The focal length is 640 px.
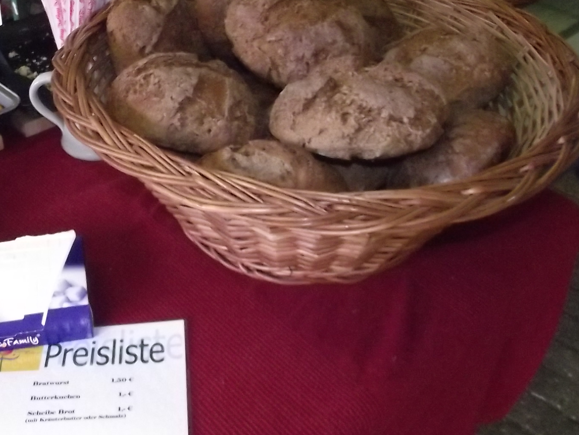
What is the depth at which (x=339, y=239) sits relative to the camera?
0.59 m

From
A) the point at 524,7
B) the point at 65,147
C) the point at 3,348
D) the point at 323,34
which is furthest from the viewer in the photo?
the point at 524,7

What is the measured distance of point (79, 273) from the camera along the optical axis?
2.05 ft

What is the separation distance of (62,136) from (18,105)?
0.29 feet

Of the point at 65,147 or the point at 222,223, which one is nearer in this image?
the point at 222,223

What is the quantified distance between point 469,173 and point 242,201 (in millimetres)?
244

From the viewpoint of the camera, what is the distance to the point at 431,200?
55cm

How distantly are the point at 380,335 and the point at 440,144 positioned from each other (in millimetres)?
207

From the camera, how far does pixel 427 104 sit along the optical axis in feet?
2.10

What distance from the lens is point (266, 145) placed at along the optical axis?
2.03 ft

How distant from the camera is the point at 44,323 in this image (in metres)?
0.61

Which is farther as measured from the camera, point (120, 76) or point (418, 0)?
point (418, 0)

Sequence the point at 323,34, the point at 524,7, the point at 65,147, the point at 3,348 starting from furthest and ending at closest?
the point at 524,7 → the point at 65,147 → the point at 323,34 → the point at 3,348

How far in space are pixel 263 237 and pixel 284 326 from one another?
0.40 feet

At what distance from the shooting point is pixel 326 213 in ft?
1.76

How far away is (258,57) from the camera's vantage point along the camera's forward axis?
738mm

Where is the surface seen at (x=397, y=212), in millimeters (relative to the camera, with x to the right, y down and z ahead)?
(88, -5, 544)

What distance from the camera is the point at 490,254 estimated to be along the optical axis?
0.80m

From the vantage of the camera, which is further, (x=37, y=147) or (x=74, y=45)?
(x=37, y=147)

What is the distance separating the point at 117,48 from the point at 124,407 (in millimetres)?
416

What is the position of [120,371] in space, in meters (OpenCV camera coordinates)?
(-0.16, 0.15, 0.62)

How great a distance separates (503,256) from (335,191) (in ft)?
0.95

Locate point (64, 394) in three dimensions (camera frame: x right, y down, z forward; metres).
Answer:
(-0.21, 0.16, 0.59)
